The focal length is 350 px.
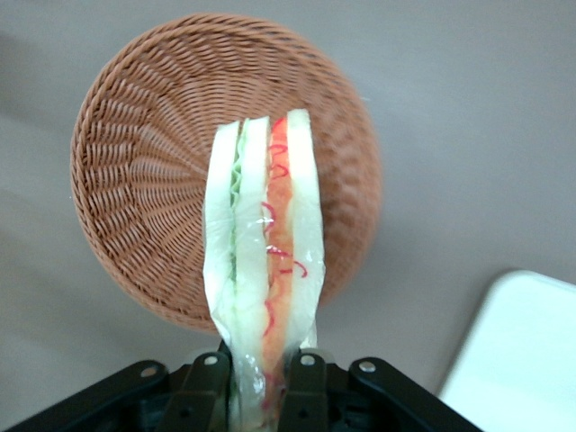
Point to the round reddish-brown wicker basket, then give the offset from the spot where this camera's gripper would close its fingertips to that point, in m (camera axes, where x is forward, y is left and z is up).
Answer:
[135,189], offset (0.211, 0.155, 0.086)

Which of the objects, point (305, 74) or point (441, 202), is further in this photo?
point (441, 202)

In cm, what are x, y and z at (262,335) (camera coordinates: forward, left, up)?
(12.3, 1.0, -4.0)

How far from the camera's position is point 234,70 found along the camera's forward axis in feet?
1.104

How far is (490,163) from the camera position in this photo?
33.9 cm

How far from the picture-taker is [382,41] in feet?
1.080

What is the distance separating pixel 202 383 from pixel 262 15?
1.118 feet

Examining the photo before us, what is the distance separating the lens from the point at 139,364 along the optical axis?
0.369 ft

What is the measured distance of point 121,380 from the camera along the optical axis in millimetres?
104

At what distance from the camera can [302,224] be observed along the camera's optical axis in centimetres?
14.2

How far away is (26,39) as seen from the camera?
14.49 inches

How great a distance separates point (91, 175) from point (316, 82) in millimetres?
234

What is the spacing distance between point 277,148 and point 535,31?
12.02 inches

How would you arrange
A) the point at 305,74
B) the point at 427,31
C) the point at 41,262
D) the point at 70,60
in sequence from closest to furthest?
1. the point at 305,74
2. the point at 427,31
3. the point at 70,60
4. the point at 41,262

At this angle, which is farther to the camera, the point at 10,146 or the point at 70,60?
the point at 10,146

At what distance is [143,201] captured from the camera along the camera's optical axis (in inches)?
14.73

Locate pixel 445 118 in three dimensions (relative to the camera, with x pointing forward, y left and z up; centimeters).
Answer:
(33.6, -14.9, 9.9)

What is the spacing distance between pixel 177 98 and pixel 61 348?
1.143ft

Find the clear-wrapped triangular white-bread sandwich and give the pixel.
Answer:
(265, 261)
